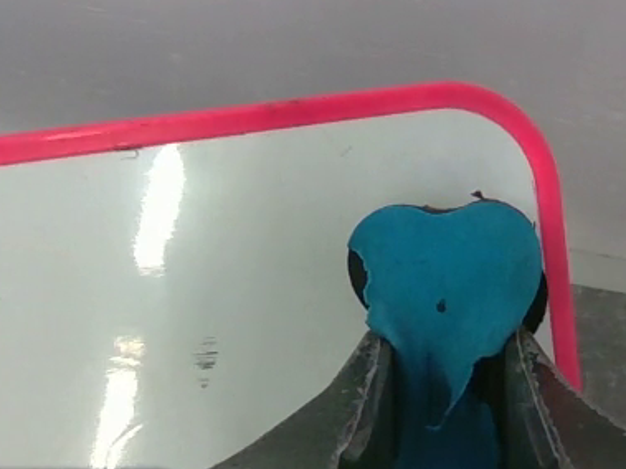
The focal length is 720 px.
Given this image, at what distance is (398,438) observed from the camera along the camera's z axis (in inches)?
4.94

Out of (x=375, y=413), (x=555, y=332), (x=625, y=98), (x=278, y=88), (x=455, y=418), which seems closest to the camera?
(x=375, y=413)

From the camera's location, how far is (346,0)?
10.37 inches

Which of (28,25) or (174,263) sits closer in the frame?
(174,263)

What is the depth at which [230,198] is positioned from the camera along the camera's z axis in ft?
0.512

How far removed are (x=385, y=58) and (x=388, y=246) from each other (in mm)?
166

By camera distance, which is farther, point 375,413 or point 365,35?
point 365,35

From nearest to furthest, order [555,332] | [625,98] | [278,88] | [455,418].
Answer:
[455,418] < [555,332] < [625,98] < [278,88]

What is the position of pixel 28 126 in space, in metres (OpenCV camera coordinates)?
(-0.138, -0.054, 0.395)

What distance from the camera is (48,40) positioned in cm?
33.1

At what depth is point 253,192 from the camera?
0.511ft

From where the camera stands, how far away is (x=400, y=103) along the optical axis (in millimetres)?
152

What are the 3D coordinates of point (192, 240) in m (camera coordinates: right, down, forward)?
(-0.024, 0.001, 0.157)

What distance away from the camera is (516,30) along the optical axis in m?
0.251

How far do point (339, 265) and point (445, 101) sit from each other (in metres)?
0.042

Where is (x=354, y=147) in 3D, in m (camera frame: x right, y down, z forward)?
(0.009, -0.018, 0.153)

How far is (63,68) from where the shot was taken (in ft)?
1.133

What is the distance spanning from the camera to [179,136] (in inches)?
6.18

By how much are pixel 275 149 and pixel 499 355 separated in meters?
0.064

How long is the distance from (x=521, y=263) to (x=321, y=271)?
0.046 metres

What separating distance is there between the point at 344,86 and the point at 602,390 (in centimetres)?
18.1

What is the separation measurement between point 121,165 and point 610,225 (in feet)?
0.848

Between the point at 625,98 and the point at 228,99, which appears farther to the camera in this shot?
the point at 228,99
